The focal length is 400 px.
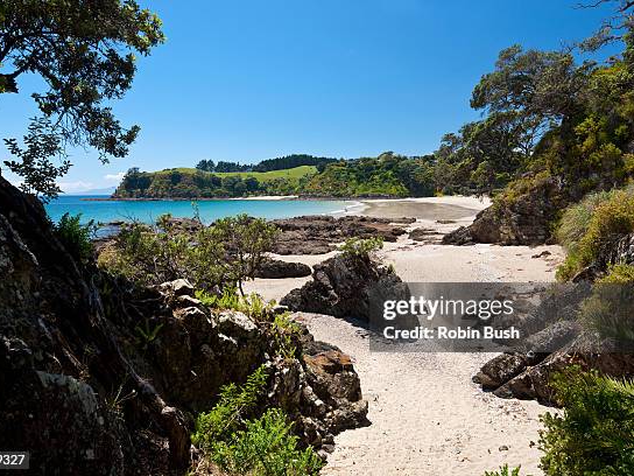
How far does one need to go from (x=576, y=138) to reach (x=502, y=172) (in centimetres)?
861

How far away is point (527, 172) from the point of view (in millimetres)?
29805

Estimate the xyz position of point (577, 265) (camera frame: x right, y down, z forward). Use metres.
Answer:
(9.18, 0.97, 14.38)

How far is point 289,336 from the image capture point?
9234 mm

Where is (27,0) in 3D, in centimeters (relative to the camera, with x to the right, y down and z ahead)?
(-436, -357, 589)

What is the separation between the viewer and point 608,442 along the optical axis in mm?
4843

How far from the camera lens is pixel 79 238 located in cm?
584

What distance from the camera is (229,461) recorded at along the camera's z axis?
562 centimetres

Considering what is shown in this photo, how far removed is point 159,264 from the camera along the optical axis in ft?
43.2

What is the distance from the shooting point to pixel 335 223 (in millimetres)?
49902

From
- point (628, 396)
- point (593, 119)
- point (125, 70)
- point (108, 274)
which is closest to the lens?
point (628, 396)

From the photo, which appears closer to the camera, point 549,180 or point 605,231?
point 605,231

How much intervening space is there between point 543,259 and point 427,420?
15679 millimetres

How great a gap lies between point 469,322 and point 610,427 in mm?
11668

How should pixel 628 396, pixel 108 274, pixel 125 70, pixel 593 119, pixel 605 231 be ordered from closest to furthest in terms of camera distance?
pixel 628 396 → pixel 108 274 → pixel 125 70 → pixel 605 231 → pixel 593 119

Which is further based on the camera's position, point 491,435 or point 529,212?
point 529,212

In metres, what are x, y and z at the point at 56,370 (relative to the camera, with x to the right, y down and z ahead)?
(-2.33, 1.18, 3.50)

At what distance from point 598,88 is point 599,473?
2881 centimetres

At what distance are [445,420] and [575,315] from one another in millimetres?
5093

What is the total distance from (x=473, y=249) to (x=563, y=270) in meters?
12.3

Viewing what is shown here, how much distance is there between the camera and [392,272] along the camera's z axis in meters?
18.8

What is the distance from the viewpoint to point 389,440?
29.2ft

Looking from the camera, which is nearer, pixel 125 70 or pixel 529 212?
pixel 125 70
